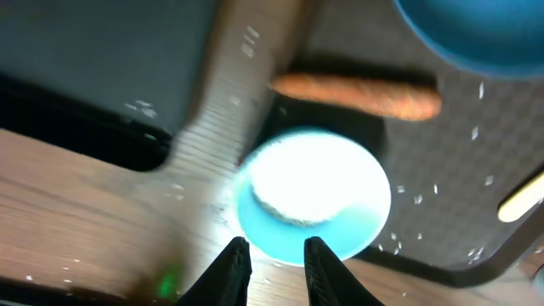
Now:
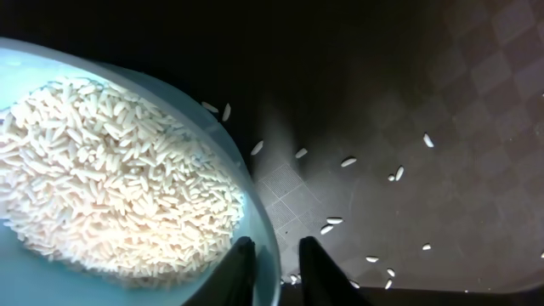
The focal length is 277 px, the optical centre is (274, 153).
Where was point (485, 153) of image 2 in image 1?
[456, 199]
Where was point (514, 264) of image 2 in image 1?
[456, 254]
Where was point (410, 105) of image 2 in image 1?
[432, 173]
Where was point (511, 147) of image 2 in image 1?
[467, 199]
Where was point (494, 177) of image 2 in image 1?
[457, 210]
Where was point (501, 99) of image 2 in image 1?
[468, 179]
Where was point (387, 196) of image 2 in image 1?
[410, 208]
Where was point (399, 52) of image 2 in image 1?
[435, 153]
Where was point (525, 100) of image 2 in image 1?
[477, 182]
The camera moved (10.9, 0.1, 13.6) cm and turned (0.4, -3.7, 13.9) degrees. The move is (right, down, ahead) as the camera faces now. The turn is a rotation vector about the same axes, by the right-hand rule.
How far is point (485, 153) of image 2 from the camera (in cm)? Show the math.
Same point in image 1: (456, 199)
Lens distortion: small
Without the rotation = (456, 199) rotated by (-0.4, 3.7, -13.9) degrees = (489, 154)
Shift in x = 489 - 485 = 4 px, too small to triangulate
Depth by eye ≈ 11.4 cm
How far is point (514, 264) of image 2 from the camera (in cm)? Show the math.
Same point in image 1: (456, 254)
Lens distortion: small
Without the rotation = (456, 254) rotated by (-0.4, 3.7, -13.9) degrees = (504, 210)
Shift in y = 210 - 264 = -54 px
Pixels from centre = 210 - 153 = 57 px
Depth = (focal length · move down - pixels from centre · move ahead) / shift = (277 · 0.1 - 57 · 13.6) / (-54) = (27.7 - 775.2) / (-54) = -747.5 / (-54) = 13.8 cm
